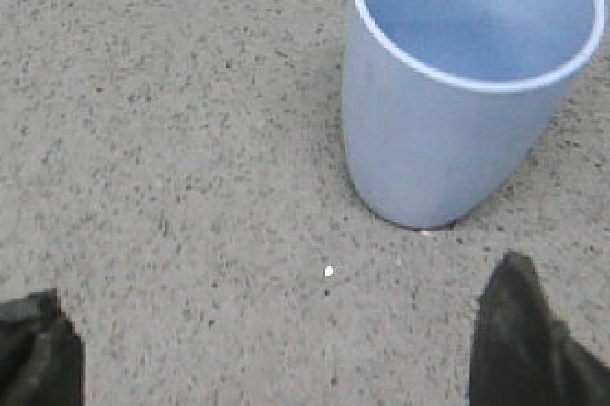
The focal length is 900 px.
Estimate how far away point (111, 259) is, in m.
0.33
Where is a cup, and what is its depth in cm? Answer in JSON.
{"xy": [476, 21], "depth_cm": 33.3}
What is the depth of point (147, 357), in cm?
31.4
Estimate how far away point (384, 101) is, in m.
0.28
